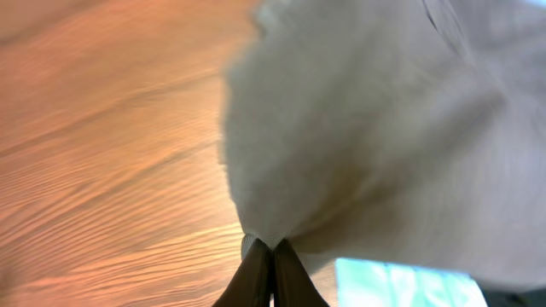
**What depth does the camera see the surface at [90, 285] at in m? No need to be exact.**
The depth is 0.42 meters.

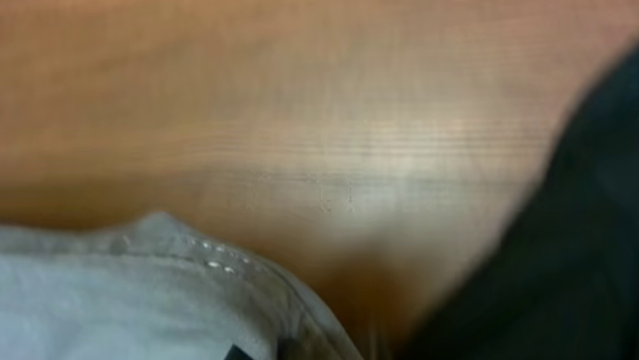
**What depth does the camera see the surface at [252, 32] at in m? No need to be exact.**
The depth is 0.30 meters.

